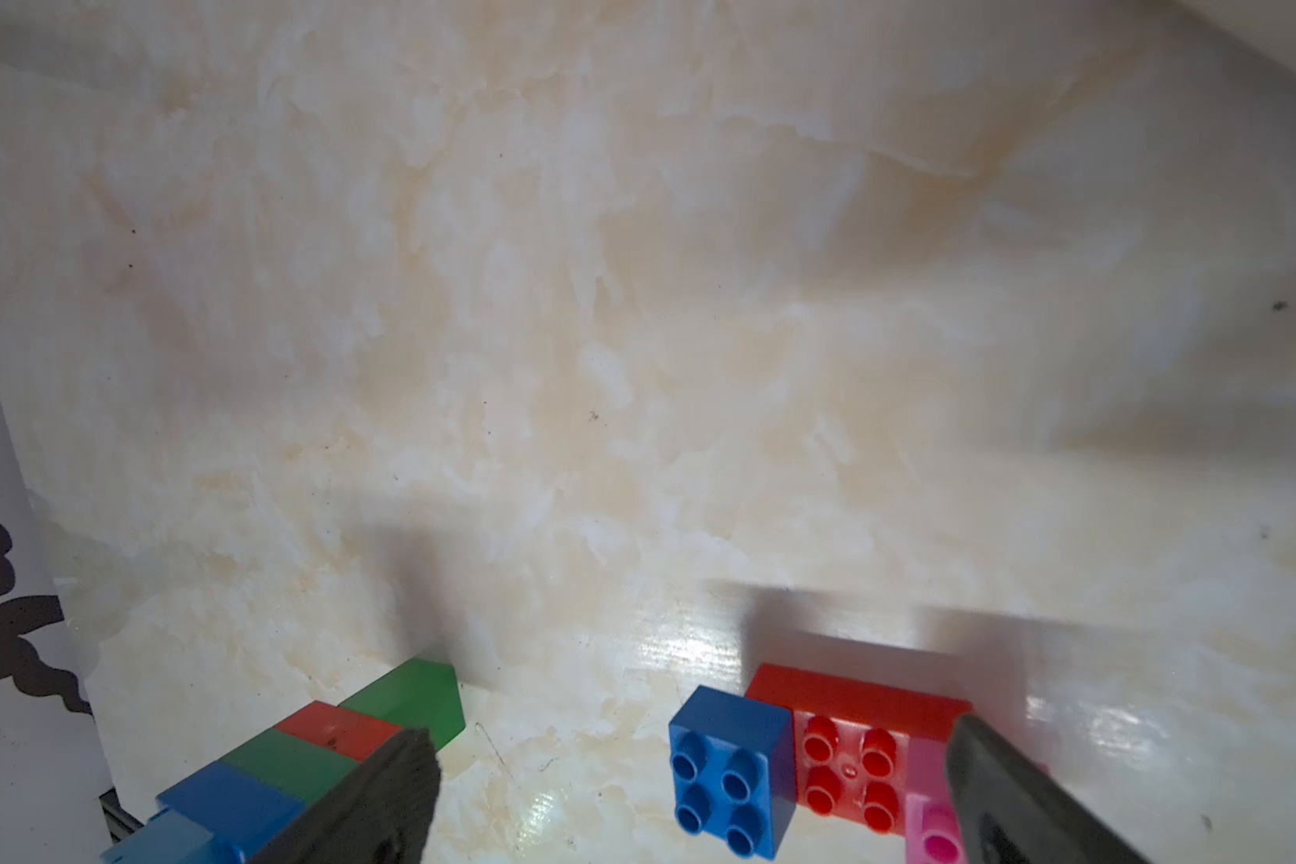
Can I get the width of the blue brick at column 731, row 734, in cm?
3.6 cm
